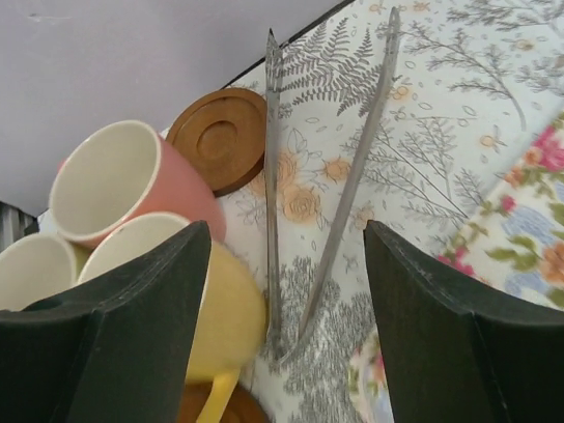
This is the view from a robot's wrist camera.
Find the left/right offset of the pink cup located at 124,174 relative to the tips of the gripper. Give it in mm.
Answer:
Something like 113 mm left.
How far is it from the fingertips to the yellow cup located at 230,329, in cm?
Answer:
Close to 9.1 cm.
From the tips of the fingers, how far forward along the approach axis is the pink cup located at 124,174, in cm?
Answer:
The pink cup located at 124,174 is 10.0 cm ahead.
